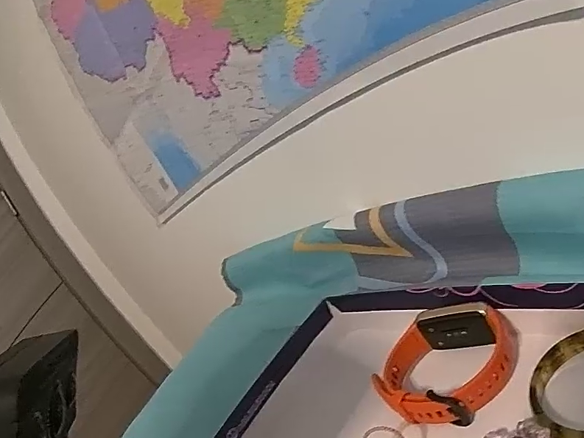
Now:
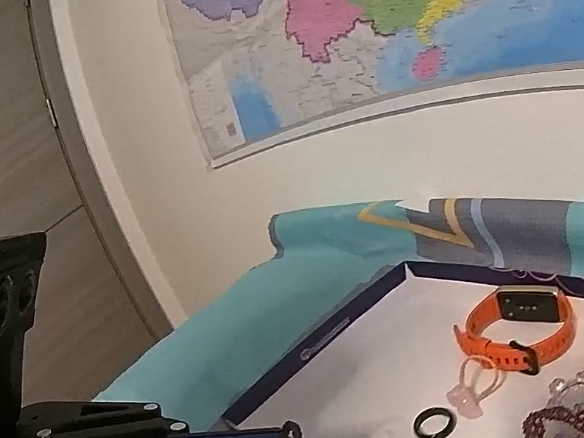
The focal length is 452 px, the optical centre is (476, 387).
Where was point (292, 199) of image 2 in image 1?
[236, 239]
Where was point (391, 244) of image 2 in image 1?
[333, 270]
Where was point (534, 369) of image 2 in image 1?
[465, 419]
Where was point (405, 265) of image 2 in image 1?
[327, 303]
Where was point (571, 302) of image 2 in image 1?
[507, 315]
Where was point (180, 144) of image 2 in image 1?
[128, 207]
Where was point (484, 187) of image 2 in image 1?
[407, 185]
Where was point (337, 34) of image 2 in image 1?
[217, 64]
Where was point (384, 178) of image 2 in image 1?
[307, 201]
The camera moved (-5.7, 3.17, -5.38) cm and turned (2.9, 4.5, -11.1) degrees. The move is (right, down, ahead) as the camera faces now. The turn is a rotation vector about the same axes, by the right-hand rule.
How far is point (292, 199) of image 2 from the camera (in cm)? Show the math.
Match in image 1: (236, 239)
Lens distortion: too large to triangulate
Estimated depth: about 54.0 cm
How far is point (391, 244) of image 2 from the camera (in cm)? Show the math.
Match in image 1: (333, 270)
Lens distortion: too large to triangulate
Estimated depth: about 45.4 cm
